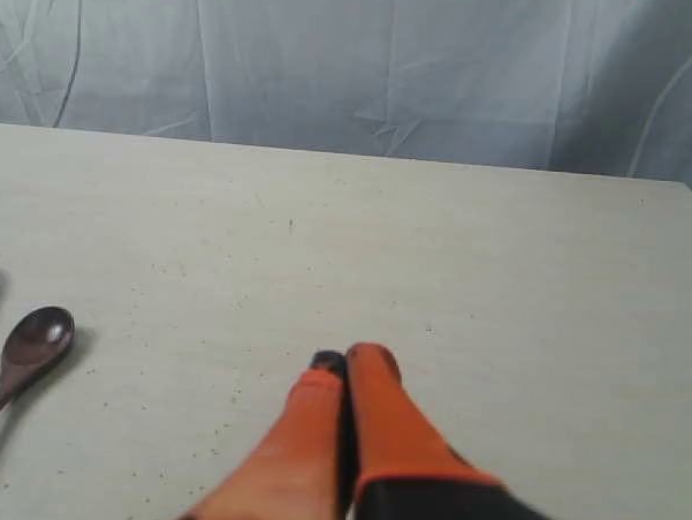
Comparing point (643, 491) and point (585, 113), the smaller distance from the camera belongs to point (643, 491).
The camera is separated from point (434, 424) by 0.344m.
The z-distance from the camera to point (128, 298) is 0.423m.
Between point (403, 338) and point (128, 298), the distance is 0.205m.
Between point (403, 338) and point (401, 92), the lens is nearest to point (403, 338).
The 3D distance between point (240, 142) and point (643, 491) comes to 0.648m.
